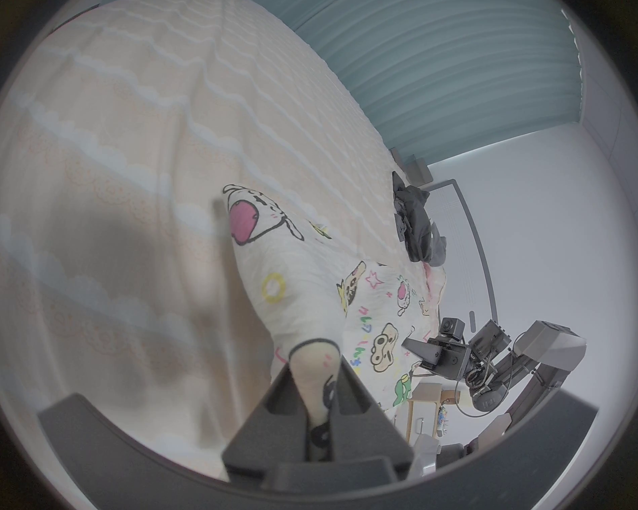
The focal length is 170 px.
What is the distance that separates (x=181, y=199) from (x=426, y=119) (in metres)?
1.823

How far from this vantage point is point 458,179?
1.309 m

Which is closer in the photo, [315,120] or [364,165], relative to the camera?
[315,120]

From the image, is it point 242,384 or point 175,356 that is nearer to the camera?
point 175,356

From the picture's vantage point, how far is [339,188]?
29.3cm

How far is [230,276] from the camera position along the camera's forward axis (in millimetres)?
118

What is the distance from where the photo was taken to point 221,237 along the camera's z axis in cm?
11.8

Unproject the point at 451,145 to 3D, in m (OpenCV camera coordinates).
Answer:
(1.347, -1.110, 1.320)

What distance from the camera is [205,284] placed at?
0.102 meters

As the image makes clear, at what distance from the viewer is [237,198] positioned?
3.68 inches

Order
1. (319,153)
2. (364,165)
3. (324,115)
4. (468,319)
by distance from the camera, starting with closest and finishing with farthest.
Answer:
(319,153) < (324,115) < (364,165) < (468,319)

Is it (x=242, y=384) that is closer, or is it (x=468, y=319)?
(x=242, y=384)

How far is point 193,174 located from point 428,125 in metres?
1.853

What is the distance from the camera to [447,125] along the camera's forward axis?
1114 mm

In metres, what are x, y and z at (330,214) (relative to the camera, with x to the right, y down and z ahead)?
(0.016, -0.058, 0.246)

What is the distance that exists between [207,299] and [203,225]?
0.169 feet

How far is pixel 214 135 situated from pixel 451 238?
1620mm

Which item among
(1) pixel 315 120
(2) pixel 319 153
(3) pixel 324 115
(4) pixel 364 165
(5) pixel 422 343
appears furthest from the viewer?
(4) pixel 364 165

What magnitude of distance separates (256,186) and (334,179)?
0.169 m

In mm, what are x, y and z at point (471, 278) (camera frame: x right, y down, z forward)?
(1147, 171, 1046)

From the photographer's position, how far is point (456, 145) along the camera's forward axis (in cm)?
129.8

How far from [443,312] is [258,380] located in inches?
56.47

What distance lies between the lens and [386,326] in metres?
0.165
